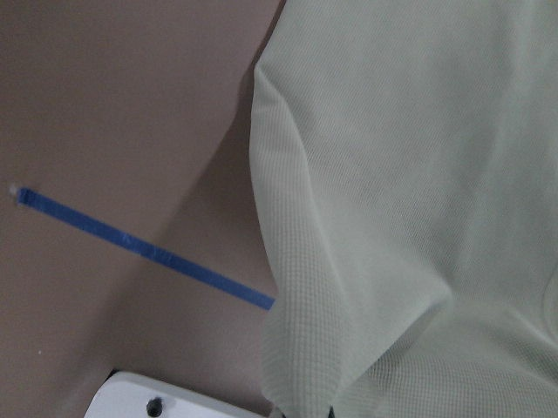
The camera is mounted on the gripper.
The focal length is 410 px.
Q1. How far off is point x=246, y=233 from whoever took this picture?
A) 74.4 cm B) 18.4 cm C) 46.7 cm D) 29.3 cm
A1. D

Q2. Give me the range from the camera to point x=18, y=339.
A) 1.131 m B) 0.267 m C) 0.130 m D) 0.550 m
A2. B

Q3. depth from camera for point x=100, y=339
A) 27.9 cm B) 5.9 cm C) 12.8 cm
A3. A

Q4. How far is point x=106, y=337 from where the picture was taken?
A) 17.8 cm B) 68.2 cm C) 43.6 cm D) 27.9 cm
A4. D

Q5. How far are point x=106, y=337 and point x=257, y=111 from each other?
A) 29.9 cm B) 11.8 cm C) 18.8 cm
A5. C

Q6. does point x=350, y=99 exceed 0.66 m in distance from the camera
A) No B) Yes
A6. A

